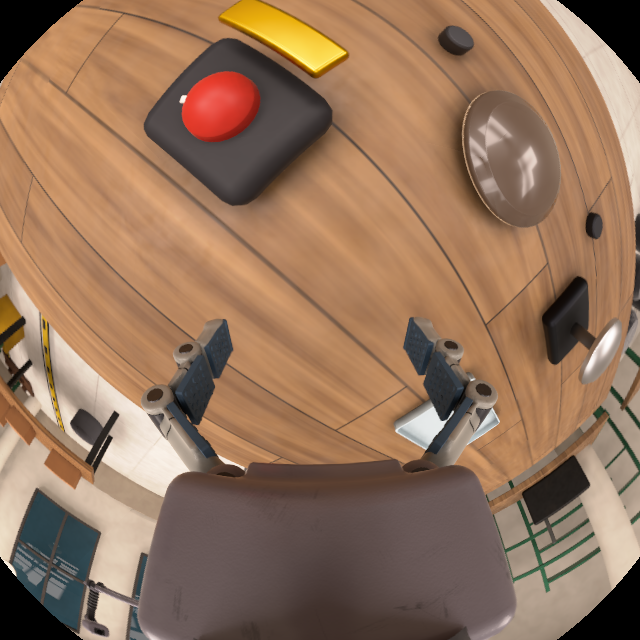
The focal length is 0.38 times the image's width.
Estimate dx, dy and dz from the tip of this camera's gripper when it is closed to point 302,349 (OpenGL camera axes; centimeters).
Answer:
(-1.8, -2.4, -12.1)

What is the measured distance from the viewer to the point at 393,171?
0.564ft

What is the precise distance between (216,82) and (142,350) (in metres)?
0.31

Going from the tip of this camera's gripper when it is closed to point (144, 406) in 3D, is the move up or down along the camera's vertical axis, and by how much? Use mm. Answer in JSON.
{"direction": "down", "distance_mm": 26}

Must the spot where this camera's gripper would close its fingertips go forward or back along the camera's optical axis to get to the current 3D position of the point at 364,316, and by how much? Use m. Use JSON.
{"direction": "forward", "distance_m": 0.102}

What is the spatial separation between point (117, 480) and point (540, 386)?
222.40 inches

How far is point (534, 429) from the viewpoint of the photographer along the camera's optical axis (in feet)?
1.41

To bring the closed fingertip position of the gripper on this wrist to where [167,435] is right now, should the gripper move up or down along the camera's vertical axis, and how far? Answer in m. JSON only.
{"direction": "down", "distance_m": 0.036}

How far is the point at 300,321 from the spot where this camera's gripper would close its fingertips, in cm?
10.5

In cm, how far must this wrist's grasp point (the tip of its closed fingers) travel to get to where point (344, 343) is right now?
12.2

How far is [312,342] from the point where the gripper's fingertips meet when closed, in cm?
11.8

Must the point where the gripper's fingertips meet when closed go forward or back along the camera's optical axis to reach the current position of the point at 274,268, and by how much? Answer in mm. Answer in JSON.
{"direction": "forward", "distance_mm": 75}

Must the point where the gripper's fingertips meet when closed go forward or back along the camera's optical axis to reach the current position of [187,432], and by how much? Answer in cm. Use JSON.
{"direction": "back", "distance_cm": 7.4}

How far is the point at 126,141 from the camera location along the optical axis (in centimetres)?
13.6

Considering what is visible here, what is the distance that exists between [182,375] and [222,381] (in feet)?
0.70

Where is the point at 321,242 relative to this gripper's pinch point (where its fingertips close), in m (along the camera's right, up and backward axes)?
(0.002, 0.076, -0.064)

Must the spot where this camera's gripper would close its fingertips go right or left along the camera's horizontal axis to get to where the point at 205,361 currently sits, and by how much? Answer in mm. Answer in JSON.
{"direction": "left", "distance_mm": 54}

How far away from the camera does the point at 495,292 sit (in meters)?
0.23

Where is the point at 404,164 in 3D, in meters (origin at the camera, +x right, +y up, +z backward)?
(0.073, 0.134, -0.168)

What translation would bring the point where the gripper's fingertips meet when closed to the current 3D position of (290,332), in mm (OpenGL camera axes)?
(-30, -5, -110)
